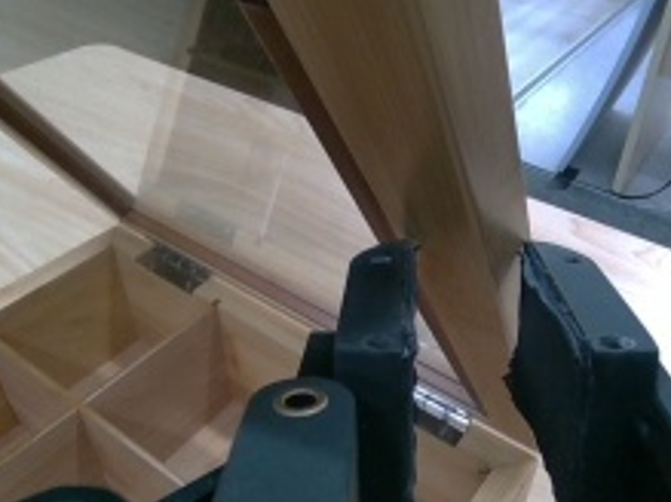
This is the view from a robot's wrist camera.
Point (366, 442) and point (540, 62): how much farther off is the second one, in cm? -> With point (366, 442) set to zero depth, point (540, 62) sits at 226.8 centimetres.
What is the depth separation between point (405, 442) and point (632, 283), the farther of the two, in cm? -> The offset in depth of point (632, 283) relative to point (405, 442) is 33.6 centimetres.
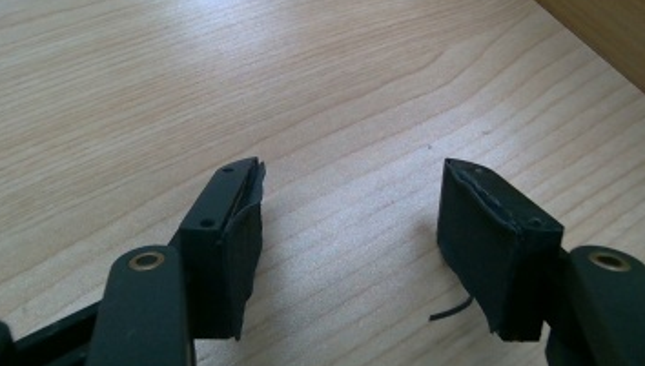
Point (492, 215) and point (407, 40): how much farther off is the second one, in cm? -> With point (492, 215) set to zero depth, point (407, 40) sits at 7.3 centimetres.
